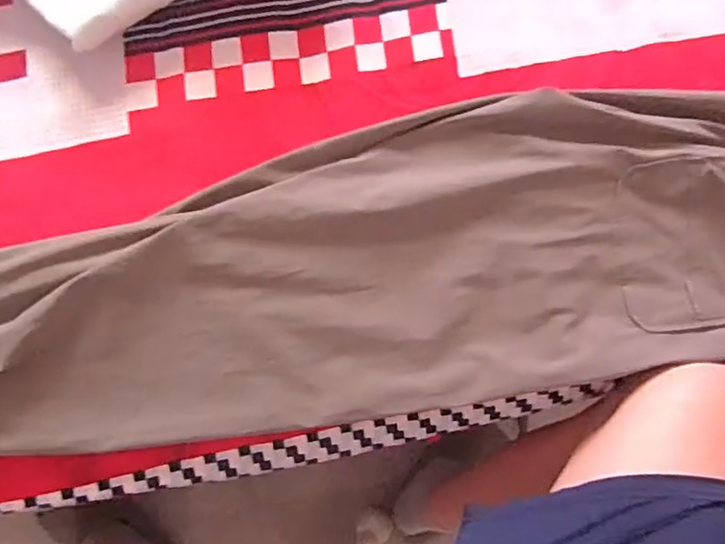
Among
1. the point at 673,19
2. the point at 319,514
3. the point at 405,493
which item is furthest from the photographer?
the point at 319,514

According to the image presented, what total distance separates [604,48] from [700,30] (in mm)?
99

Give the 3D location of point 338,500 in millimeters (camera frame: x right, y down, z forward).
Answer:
(-43, 386, 995)

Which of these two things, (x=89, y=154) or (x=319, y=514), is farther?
(x=319, y=514)

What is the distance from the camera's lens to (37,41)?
0.527 meters

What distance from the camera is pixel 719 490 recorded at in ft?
1.508

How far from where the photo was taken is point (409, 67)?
21.60 inches

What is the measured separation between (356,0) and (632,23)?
26.1 centimetres

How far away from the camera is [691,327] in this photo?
21.23 inches

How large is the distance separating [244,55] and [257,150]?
3.35 inches

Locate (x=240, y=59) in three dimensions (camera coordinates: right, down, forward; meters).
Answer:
(-0.112, -0.192, 0.535)

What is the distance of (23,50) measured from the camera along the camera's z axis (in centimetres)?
52.9

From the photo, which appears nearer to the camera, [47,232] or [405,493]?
[47,232]

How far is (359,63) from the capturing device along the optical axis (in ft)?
1.788

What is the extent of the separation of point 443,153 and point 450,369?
0.627ft

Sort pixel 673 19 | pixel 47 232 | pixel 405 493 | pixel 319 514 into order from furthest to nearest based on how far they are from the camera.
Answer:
1. pixel 319 514
2. pixel 405 493
3. pixel 673 19
4. pixel 47 232

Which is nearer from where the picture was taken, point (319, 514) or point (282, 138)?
point (282, 138)

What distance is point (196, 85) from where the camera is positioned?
1.732 ft

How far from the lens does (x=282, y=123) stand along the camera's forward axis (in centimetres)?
54.6

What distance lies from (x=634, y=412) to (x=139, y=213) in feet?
1.531

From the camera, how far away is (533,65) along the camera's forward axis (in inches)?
21.88

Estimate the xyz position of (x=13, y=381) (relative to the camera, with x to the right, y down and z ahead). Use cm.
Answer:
(-28.7, 9.0, 47.1)

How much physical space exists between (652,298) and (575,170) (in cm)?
14.0
